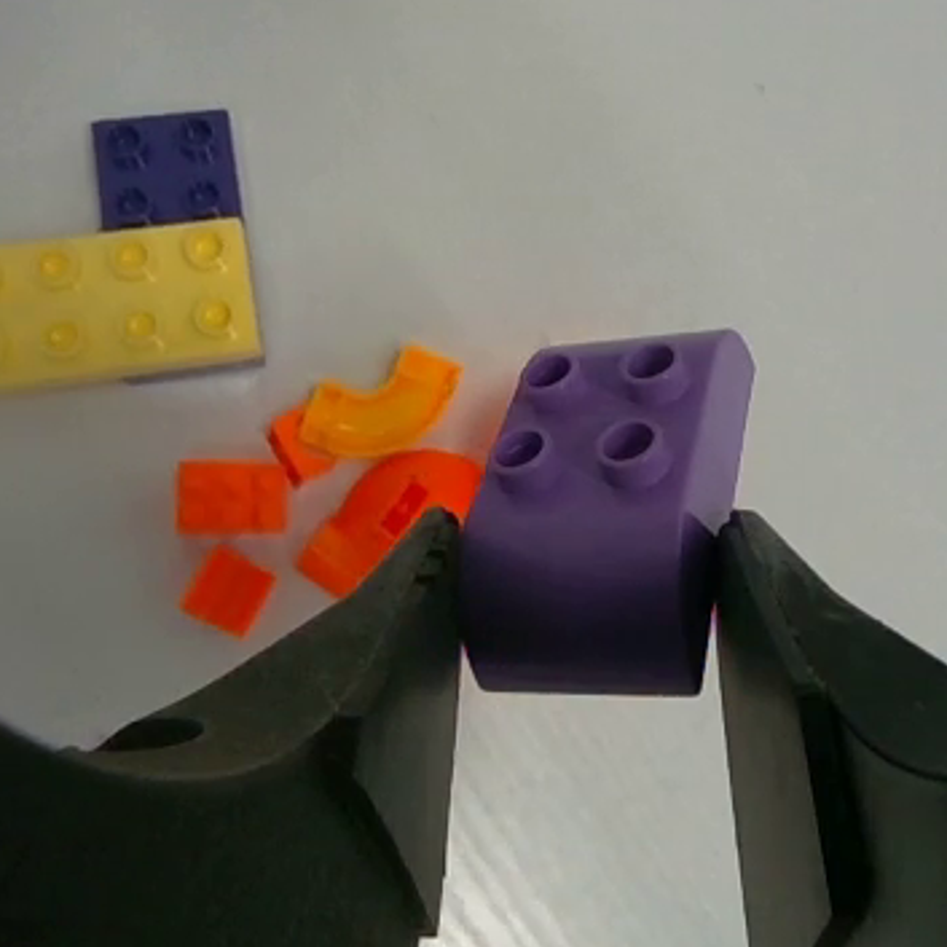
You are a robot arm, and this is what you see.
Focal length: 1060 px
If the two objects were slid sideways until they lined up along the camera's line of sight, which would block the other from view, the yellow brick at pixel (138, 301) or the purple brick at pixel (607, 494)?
The purple brick.
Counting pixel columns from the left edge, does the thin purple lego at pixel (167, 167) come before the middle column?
Yes.
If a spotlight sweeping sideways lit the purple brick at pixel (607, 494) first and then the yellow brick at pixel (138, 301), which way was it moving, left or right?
Left.
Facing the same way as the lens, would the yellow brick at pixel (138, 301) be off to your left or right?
Left.
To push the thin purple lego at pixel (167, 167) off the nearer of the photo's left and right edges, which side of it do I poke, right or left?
Right.
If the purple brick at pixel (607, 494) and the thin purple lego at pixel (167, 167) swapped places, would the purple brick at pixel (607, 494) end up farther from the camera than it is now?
Yes.
